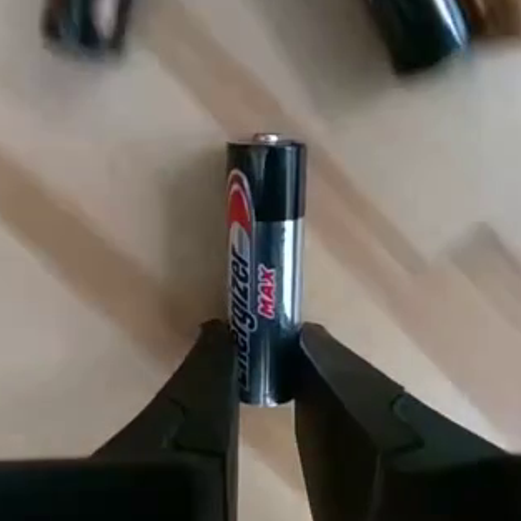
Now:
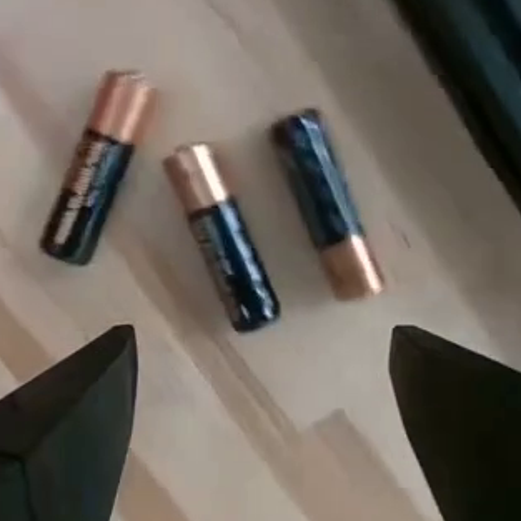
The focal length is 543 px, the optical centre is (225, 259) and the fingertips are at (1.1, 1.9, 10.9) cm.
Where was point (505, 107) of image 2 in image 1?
out of view
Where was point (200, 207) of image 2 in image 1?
out of view
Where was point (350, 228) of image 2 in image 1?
out of view
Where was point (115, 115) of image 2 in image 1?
out of view
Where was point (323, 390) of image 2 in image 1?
[460, 198]
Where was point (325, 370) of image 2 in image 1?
[463, 167]
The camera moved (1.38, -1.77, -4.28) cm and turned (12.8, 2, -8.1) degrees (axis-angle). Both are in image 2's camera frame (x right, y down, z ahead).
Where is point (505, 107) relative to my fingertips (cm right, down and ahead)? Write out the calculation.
Match in image 1: out of view, so can't triangulate
Depth ~ 13.0 cm
Right of the camera = (x - centre x) * depth / focal length = (505 - 225) * 13.0 / 543 = 6.7 cm
Down from the camera = (y - centre y) * depth / focal length = (107 - 259) * 13.0 / 543 = -3.6 cm
Offset = (right, down, depth) - fingertips = (6.7, -3.6, 13.0) - (1.1, 1.9, 10.9) = (5.6, -5.5, 2.1) cm
If I closed now, would that point be between the fingertips? no
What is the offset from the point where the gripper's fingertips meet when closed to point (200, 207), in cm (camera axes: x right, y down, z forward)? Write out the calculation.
Match in image 1: out of view, so can't triangulate
Depth ~ 13.4 cm
Right of the camera = (x - centre x) * depth / focal length = (200 - 225) * 13.4 / 543 = -0.6 cm
Down from the camera = (y - centre y) * depth / focal length = (207 - 259) * 13.4 / 543 = -1.3 cm
Offset = (right, down, depth) - fingertips = (-0.6, -1.3, 13.4) - (1.1, 1.9, 10.9) = (-1.7, -3.2, 2.5) cm
If I closed now, would that point be between the fingertips? no
